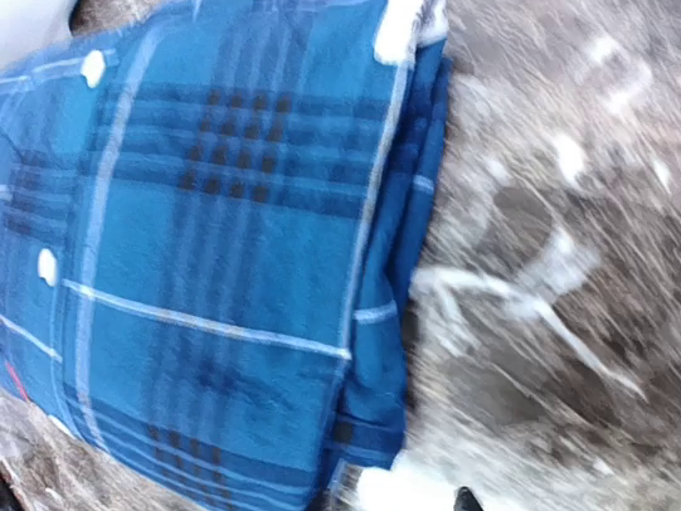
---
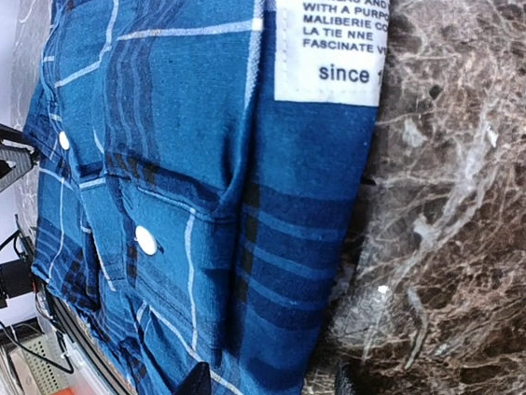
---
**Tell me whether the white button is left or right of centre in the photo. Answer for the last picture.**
Left.

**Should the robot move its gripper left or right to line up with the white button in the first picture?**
Left.

